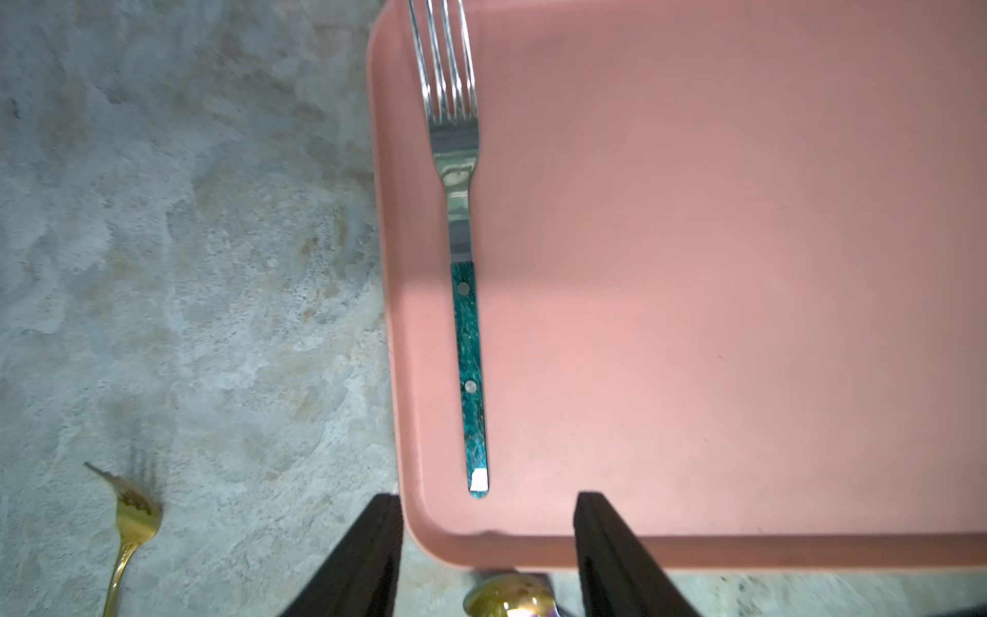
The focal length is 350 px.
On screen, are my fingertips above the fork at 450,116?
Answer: No.
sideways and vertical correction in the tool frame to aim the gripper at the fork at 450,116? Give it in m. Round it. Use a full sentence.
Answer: To center the fork at 450,116 on the tool axis, the gripper moves 0.02 m left and 0.09 m up.
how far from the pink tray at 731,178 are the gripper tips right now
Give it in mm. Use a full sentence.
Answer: The Euclidean distance from the gripper fingertips to the pink tray at 731,178 is 174 mm.
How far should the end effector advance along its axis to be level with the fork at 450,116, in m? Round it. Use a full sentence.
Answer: Only counting the approach direction, the fork at 450,116 is forward of the fingertip plane by 0.12 m.
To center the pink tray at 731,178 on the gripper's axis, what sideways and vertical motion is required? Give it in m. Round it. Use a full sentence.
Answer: The alignment correction needed for the pink tray at 731,178 in the gripper's frame is 0.12 m right and 0.07 m up.
